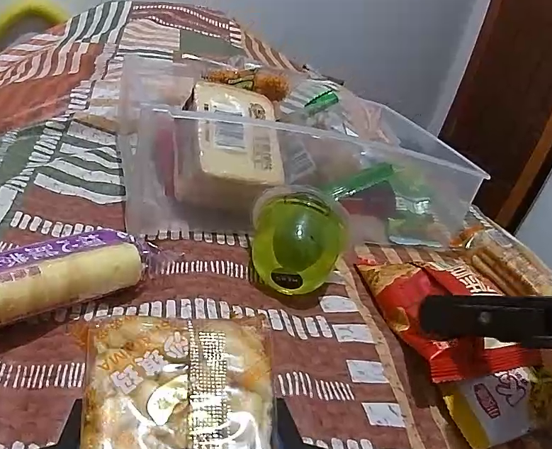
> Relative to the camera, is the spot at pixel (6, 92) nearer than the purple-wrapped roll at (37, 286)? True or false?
False
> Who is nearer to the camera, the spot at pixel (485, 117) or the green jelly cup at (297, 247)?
It looks like the green jelly cup at (297, 247) is nearer.
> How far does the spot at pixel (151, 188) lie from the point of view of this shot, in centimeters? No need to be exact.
I'd estimate 22 cm.
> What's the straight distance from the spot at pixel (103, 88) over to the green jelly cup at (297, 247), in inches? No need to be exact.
I'd say 11 in.
